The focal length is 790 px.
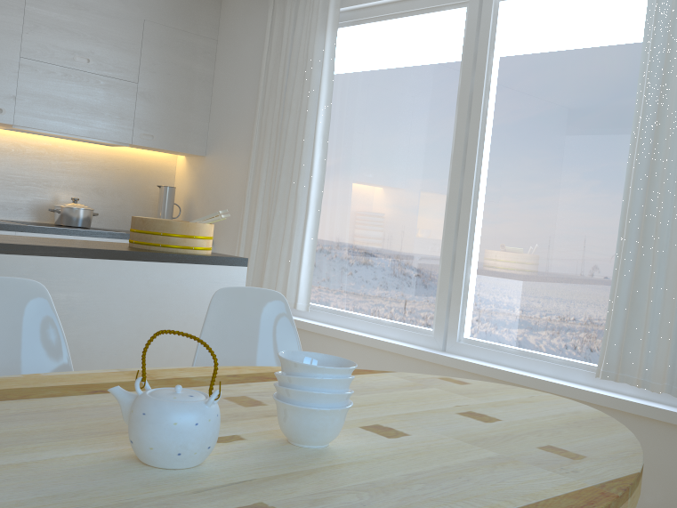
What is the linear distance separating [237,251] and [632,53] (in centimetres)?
280

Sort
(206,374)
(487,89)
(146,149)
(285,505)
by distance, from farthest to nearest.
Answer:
(146,149) > (487,89) > (206,374) > (285,505)

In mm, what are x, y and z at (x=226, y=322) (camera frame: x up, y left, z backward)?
(-228, 373, -2624)

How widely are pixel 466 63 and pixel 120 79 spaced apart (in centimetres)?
242

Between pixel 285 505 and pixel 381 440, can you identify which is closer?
pixel 285 505

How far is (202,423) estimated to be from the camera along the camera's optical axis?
124 cm

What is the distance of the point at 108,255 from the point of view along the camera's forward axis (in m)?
3.13

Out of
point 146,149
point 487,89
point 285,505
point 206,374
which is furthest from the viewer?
point 146,149

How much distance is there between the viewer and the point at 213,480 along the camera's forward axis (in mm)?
1213

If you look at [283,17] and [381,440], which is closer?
[381,440]

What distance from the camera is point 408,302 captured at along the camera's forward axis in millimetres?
4373

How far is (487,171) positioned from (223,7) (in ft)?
8.78

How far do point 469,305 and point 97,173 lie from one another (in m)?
2.96

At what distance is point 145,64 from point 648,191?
11.5 feet

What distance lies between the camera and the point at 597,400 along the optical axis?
339 centimetres

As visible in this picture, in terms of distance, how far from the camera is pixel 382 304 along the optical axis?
178 inches

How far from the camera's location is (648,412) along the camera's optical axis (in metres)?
3.22

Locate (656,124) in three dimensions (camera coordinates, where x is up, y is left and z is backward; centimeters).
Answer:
(53, -130, -321)

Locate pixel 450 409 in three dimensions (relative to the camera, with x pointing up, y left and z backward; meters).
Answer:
(-0.37, -0.27, -1.90)

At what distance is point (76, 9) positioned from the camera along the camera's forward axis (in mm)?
4978

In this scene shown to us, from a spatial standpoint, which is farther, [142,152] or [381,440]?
[142,152]

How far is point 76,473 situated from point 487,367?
9.37ft

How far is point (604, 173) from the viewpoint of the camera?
3.57 m
